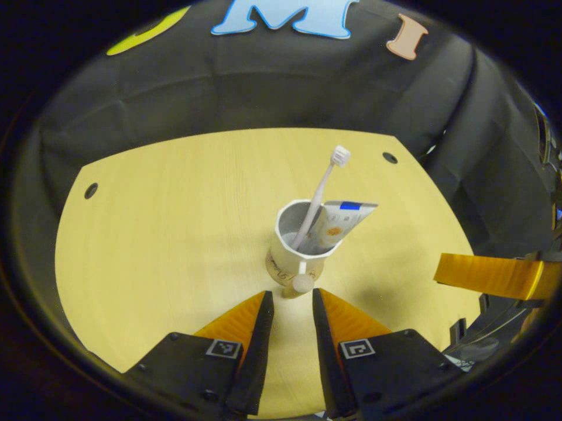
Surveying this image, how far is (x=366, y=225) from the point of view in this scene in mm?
304

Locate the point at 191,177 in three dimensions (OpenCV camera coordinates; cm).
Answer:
(-18.5, -7.7, 34.6)

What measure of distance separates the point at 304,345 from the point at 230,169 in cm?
37.5

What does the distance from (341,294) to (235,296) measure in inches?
5.90

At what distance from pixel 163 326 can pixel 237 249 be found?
186 millimetres

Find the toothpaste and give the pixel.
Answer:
(344, 217)

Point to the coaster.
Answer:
(288, 282)

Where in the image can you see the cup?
[297, 245]

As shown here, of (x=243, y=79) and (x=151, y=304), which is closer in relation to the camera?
(x=151, y=304)

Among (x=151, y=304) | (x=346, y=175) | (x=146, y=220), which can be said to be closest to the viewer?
(x=151, y=304)

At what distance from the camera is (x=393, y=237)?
0.29 m

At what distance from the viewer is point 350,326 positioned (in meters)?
0.08

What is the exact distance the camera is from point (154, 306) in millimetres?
192

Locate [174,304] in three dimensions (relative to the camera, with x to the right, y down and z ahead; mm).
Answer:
(-154, 151, 201)

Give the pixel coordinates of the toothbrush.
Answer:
[315,204]

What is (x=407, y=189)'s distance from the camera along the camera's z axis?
0.37 meters

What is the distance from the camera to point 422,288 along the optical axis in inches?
9.26

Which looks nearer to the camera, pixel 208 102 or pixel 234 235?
pixel 234 235

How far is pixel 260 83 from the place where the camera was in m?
0.42

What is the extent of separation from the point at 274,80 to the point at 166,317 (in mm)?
661

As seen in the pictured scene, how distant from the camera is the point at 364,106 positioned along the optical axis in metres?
0.52
